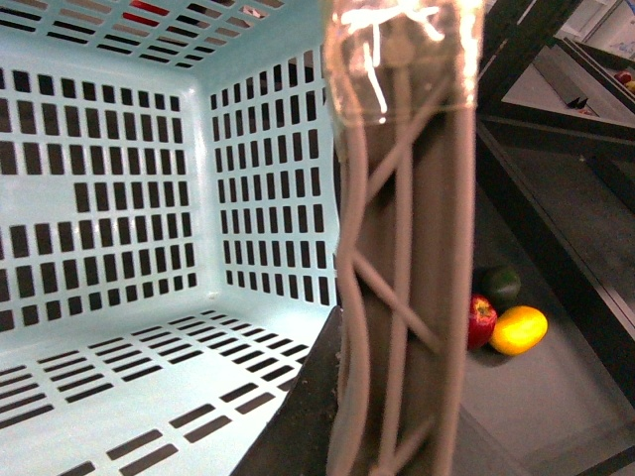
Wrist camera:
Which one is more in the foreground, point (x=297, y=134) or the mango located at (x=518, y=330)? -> point (x=297, y=134)
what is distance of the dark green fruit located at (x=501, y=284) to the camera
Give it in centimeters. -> 66.8 centimeters
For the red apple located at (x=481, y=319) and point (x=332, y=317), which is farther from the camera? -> the red apple located at (x=481, y=319)
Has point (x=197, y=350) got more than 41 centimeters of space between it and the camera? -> no
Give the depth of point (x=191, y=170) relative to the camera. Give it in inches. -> 13.4 inches
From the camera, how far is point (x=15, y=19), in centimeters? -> 21.5 centimeters
